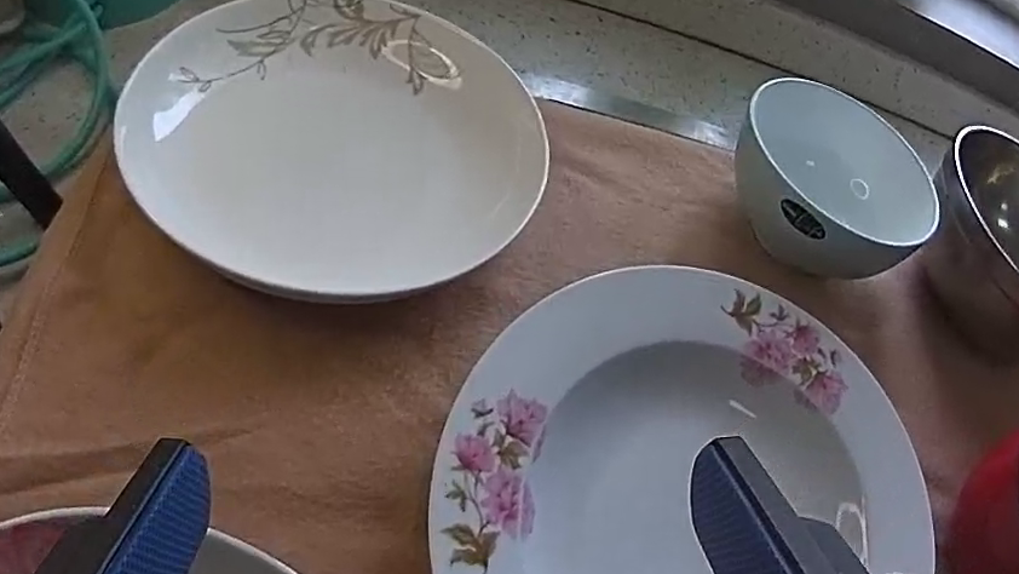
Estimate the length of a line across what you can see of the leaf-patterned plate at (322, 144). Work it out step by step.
Real size ~ 17.6 cm
Edge pixels: (115, 145), (547, 145)
Apparent size = 547 - 115 = 432 px
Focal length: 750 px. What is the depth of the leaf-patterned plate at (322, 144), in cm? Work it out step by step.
Distance = focal length * real size / apparent size = 750 * 17.6 / 432 = 30.6 cm
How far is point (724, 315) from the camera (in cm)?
27.8
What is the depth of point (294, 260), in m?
0.28
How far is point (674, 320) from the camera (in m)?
0.27
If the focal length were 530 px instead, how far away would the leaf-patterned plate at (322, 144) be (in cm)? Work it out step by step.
Distance = focal length * real size / apparent size = 530 * 17.6 / 432 = 21.6 cm
